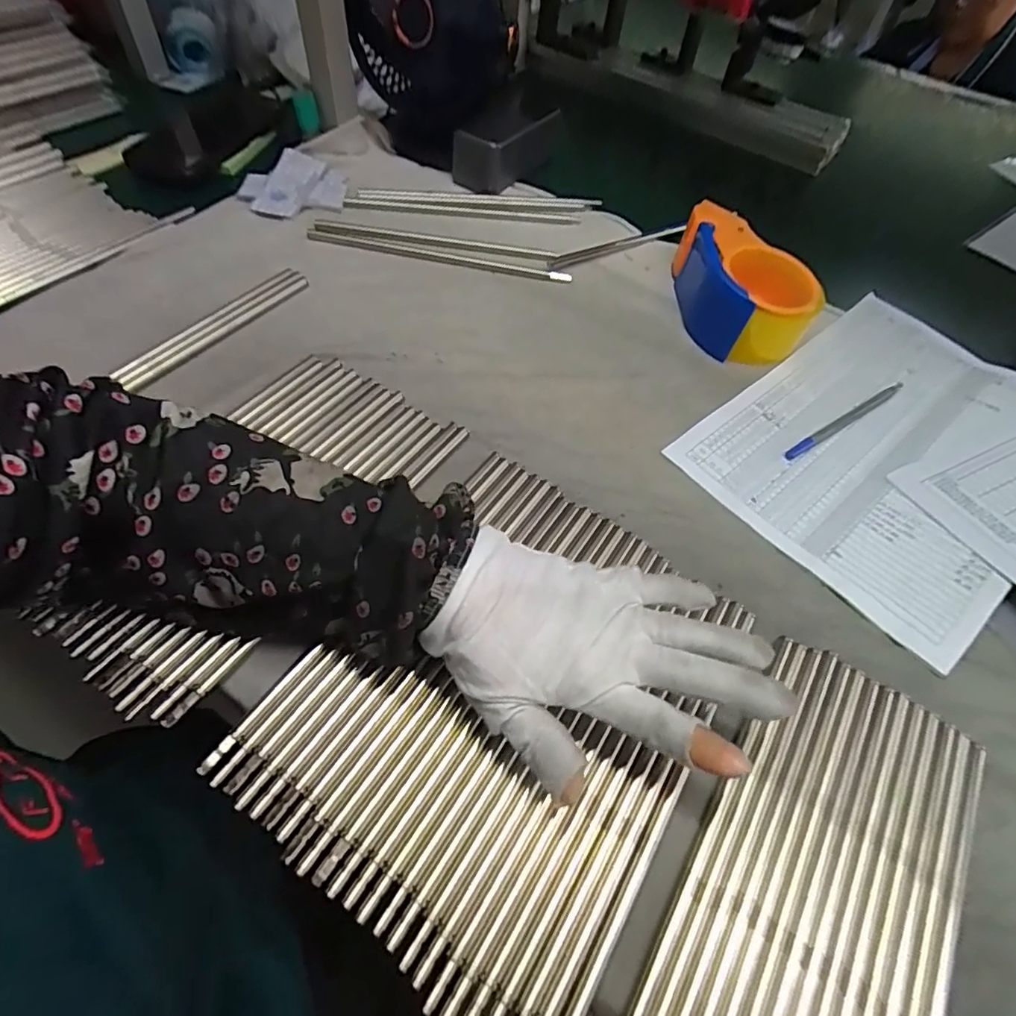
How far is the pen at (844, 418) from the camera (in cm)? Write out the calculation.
Edges: (785, 459), (901, 384)
True size across the view ≈ 10.5 cm
Size in pixels = √((901 - 785)² + (459 - 384)²) = 138 px
Focal length ≈ 560 px
Distance from the camera = focal length · true size / size in pixels = 560 · 10.5 / 138 = 42.6 cm
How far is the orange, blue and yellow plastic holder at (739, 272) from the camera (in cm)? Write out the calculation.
Edges: (678, 246), (801, 337)
True size across the view ≈ 12.8 cm
Size in pixels = √((801 - 678)² + (337 - 246)²) = 153 px
Distance from the camera = focal length · true size / size in pixels = 560 · 12.8 / 153 = 46.8 cm
